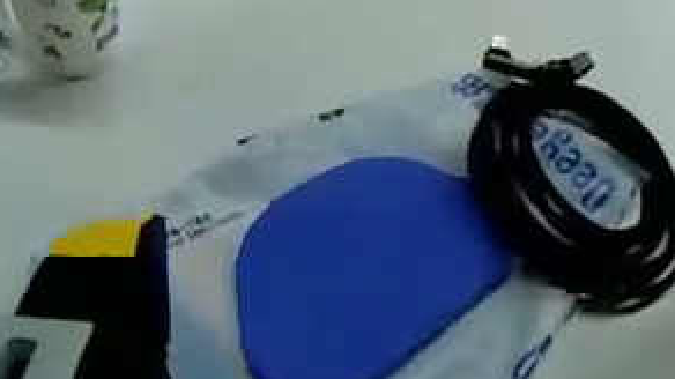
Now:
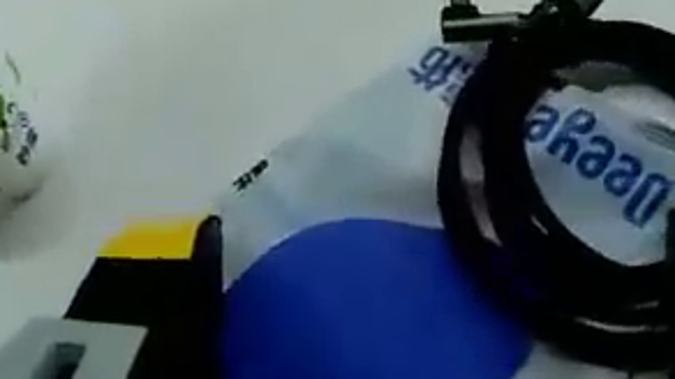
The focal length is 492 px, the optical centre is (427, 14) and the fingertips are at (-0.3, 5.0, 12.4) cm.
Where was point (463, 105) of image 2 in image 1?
[490, 112]
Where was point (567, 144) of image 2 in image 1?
[552, 148]
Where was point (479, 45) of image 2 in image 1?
[504, 77]
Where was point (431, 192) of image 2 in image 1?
[459, 158]
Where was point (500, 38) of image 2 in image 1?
[518, 77]
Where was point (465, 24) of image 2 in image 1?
[501, 60]
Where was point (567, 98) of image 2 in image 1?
[554, 122]
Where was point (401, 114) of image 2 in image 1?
[443, 108]
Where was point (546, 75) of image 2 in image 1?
[542, 109]
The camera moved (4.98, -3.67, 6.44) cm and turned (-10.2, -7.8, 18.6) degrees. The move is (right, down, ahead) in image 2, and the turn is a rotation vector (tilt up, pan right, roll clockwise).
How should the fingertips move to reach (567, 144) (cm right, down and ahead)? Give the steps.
In image 1: (552, 148)
Lens distortion: small
Corrected for the turn = (552, 148) rotated by (10.2, 7.8, -18.6) degrees = (645, 5)
Parallax in y = 5 - 144 = -139 px
Pixels from centre = 5 - 14 = -9 px
Depth = (focal length * move down - pixels from centre * move ahead) / parallax = (492 * (-3.67) - (-9) * 6.44) / (-139) = (-1805.64 - (-57.96)) / (-139) = -1747.68 / (-139) = 12.6 cm
Right of the camera ≈ 3.8 cm
Down from the camera ≈ 3.5 cm
From the fingertips = (right, down, depth) - fingertips = (3.8, 3.5, 12.6) - (-0.3, 5.0, 12.4) = (4.1, -1.5, 0.2) cm
Between the fingers? maybe
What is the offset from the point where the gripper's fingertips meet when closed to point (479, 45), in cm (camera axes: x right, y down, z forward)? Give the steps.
In image 1: (504, 77)
Lens distortion: small
Corrected for the turn = (504, 77) rotated by (10.2, 7.8, -18.6) degrees = (576, -49)
Parallax in x = 576 - 479 = 97 px
Pixels from centre = 576 - 427 = 149 px
Depth = (focal length * move right - pixels from centre * move ahead) / parallax = (492 * 4.98 - 149 * 6.44) / 97 = (2450.16 - 959.56) / 97 = 1490.6 / 97 = 15.4 cm
Right of the camera = (x - centre x) * depth / focal length = (479 - 427) * 15.4 / 492 = 1.6 cm
Down from the camera = (y - centre y) * depth / focal length = (45 - 14) * 15.4 / 492 = 1.0 cm
From the fingertips = (right, down, depth) - fingertips = (1.6, 1.0, 15.4) - (-0.3, 5.0, 12.4) = (1.9, -4.0, 3.0) cm
Between the fingers? no
